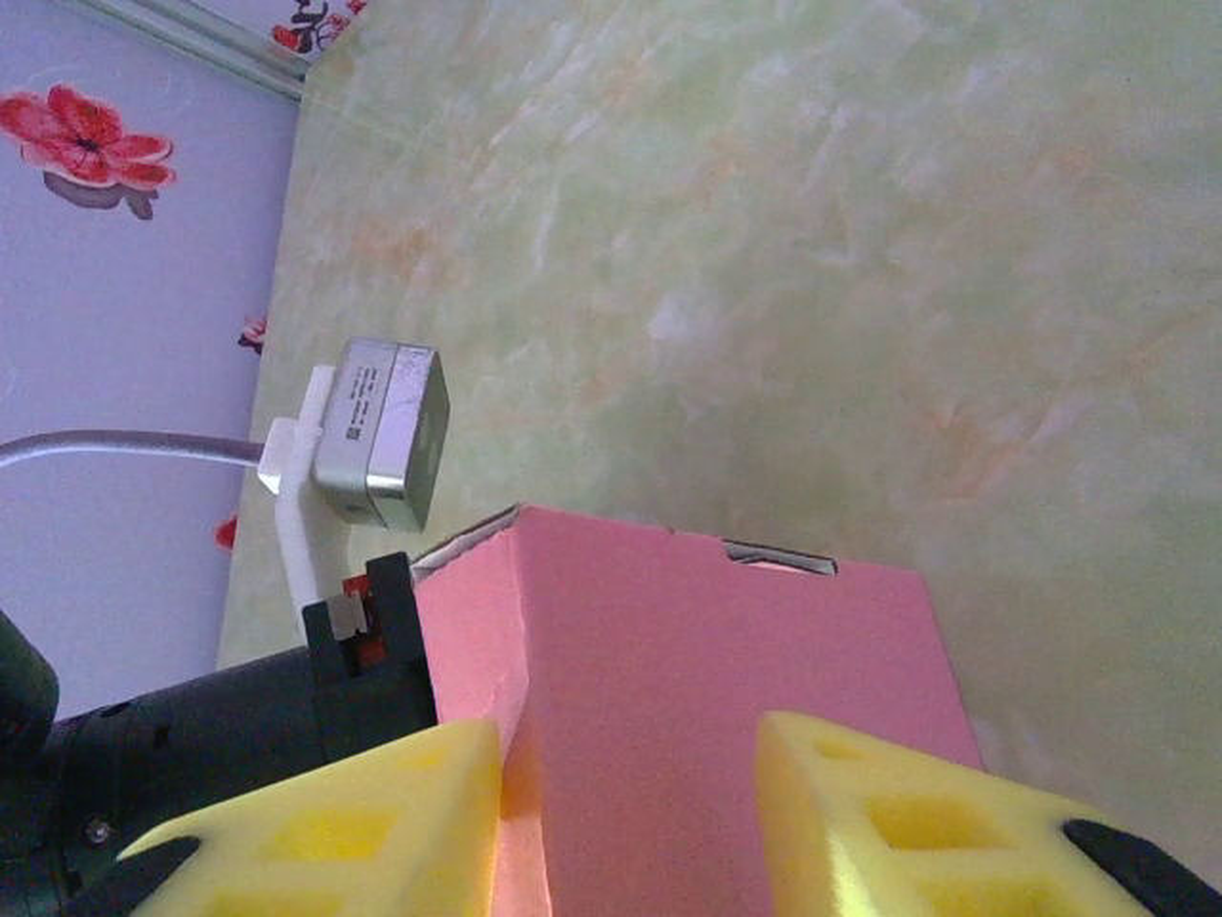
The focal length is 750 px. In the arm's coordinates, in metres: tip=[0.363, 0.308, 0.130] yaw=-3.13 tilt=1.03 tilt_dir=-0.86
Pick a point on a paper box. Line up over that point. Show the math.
Paper box: at (625, 650)
Going straight down, the gripper lands at: (711, 742)
Offset right in the image ≈ -0.009 m
Offset up in the image ≈ 0.012 m
Image right, in the arm's axes = (cos(yaw), sin(yaw)) = (cos(-3.13), sin(-3.13)) = (-1.000, -0.012)
Image up, in the arm's axes = (-sin(yaw), cos(yaw)) = (0.012, -1.000)
Move = offset right × image right + offset up × image up = -0.009 × (-1.000, -0.012) + 0.012 × (0.012, -1.000) = (0.009, -0.012) m
New position = tip + move = (0.363, 0.308) + (0.009, -0.012) = (0.372, 0.296) m
Length of the move = √(0.009² + (-0.012)²) = 0.015 m
Lined up before moving (within 0.02 m)? 0.015 < 0.02, so yes
